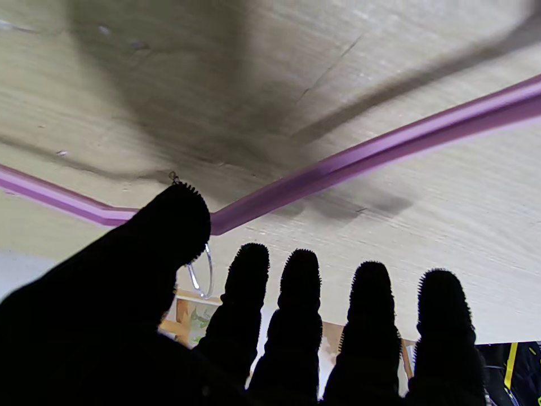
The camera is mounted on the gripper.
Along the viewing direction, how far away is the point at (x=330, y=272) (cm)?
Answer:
25.7 centimetres.
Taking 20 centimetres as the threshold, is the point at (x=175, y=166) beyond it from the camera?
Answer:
No.
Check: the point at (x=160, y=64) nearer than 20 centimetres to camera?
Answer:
Yes.
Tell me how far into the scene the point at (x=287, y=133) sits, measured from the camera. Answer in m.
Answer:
0.125 metres.
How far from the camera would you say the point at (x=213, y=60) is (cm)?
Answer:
9.9 centimetres.
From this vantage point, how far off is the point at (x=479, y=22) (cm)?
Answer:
8.1 centimetres.
